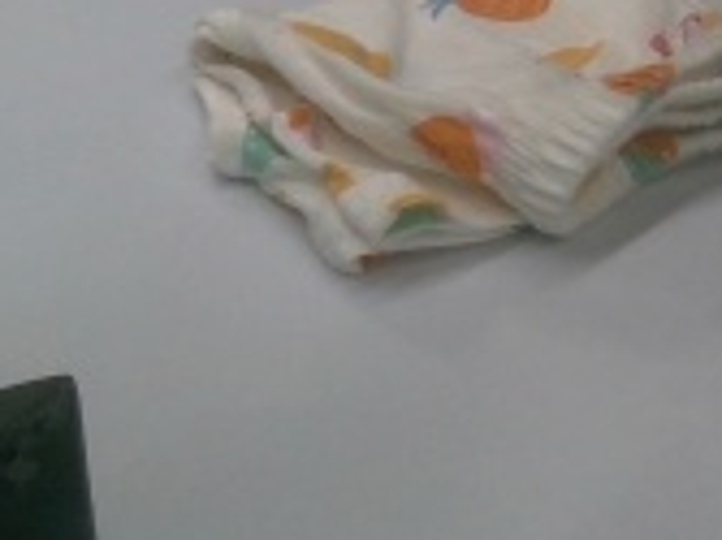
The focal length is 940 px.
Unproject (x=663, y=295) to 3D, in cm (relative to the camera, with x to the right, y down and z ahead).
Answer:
(7.0, 0.6, 21.3)

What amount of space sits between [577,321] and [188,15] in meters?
0.201

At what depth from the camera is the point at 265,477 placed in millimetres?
179

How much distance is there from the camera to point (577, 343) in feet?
0.665

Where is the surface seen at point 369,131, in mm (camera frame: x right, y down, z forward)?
(3, -33, 235)

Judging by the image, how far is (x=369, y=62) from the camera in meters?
0.264

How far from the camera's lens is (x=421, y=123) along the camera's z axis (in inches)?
8.92

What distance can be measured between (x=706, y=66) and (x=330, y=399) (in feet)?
0.407

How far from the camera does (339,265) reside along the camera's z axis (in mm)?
223

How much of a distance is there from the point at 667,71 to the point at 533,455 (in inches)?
3.99

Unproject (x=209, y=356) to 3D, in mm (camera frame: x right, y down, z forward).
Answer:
(-33, 19, 207)

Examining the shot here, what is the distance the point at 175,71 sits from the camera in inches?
12.27

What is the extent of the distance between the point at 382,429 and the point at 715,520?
66 millimetres

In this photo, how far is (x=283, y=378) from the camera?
0.656 ft

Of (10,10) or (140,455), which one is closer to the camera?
(140,455)

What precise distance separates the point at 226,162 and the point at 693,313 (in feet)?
0.414

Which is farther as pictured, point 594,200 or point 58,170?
point 58,170

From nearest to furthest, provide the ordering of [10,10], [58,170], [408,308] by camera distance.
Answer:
1. [408,308]
2. [58,170]
3. [10,10]

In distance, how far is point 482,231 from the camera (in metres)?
0.225

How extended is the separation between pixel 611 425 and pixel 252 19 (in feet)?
0.511

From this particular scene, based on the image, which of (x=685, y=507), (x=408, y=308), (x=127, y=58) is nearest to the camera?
(x=685, y=507)

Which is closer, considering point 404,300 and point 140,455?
point 140,455

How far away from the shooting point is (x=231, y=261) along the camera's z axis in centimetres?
23.3
